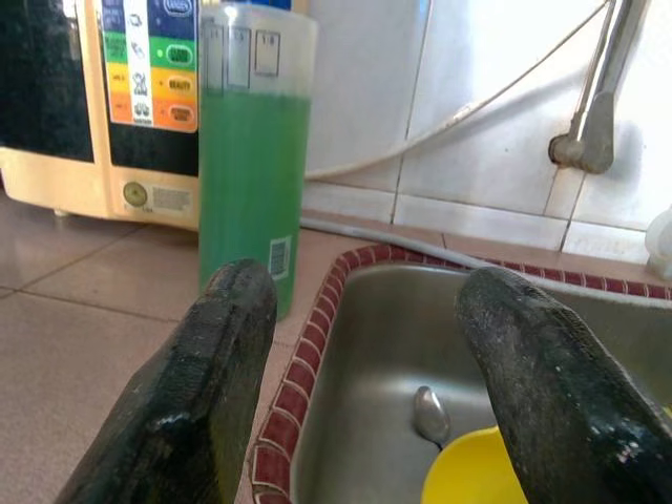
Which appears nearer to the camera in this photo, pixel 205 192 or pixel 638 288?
pixel 205 192

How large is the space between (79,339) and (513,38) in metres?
0.436

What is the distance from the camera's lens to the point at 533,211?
0.458 meters

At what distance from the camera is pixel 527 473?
7.4cm

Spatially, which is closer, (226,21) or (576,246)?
(226,21)

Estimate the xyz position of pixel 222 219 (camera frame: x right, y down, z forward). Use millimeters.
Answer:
(-62, -16, 228)

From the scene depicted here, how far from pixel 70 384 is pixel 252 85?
16.2cm

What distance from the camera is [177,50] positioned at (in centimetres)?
27.6

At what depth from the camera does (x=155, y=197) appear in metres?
0.318

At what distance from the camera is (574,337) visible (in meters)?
0.068

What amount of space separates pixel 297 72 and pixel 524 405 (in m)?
0.186

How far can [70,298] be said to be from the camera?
258 mm

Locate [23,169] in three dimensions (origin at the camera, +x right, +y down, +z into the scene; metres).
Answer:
(-0.247, -0.064, 0.332)

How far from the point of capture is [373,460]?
14.37 inches

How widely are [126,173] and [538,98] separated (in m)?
0.383

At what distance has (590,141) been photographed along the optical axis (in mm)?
364

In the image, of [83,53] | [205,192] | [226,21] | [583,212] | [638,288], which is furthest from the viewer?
[583,212]

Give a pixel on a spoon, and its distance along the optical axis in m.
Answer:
(431, 413), 0.407 m
